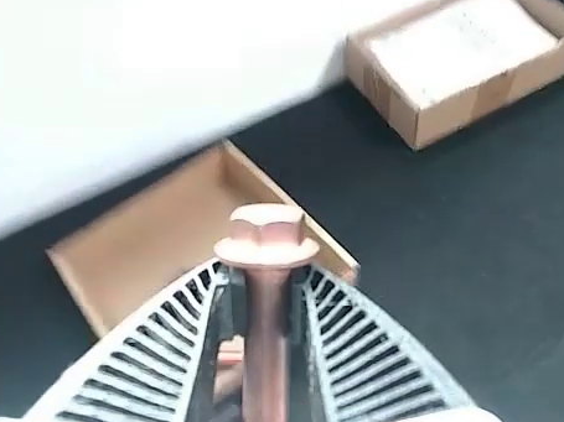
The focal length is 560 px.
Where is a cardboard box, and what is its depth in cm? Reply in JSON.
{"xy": [422, 125], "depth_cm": 48.5}
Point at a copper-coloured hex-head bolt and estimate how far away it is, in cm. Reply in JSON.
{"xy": [267, 245], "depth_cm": 12.4}
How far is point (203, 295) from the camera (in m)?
0.115
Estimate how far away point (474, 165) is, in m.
0.483
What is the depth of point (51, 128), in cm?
45.9
